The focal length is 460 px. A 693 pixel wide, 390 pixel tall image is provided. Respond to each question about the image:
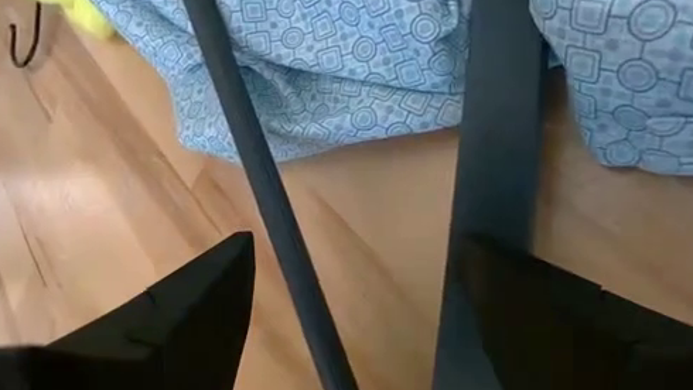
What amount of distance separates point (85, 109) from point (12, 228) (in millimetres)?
118

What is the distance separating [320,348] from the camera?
13.2 centimetres

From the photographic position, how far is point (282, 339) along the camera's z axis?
0.17 m

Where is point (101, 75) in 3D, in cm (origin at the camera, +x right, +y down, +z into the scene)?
(-14.6, -7.1, 26.1)

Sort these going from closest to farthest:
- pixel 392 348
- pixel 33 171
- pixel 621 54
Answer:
pixel 621 54, pixel 392 348, pixel 33 171

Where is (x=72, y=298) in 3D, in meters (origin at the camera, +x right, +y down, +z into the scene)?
(-0.157, 0.060, 0.256)

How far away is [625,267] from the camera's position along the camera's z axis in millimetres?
113

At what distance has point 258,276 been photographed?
0.18m

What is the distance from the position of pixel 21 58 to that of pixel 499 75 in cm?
36.3

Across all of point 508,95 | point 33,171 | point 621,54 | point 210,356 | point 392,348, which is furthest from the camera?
point 33,171

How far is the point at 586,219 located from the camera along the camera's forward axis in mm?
118

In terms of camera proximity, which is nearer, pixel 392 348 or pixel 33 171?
pixel 392 348

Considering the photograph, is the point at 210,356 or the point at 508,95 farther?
the point at 508,95

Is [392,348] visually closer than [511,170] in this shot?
No

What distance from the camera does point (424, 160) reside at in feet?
0.47

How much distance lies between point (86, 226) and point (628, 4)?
0.27 m

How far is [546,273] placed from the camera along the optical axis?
8.4cm

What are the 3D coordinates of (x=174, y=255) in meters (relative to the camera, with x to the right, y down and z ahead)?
(-0.079, 0.028, 0.208)

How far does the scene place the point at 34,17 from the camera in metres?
0.32

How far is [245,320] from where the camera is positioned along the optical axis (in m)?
0.09

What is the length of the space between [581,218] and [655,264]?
18 millimetres

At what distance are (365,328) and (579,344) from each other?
3.46 inches

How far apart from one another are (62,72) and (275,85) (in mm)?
218
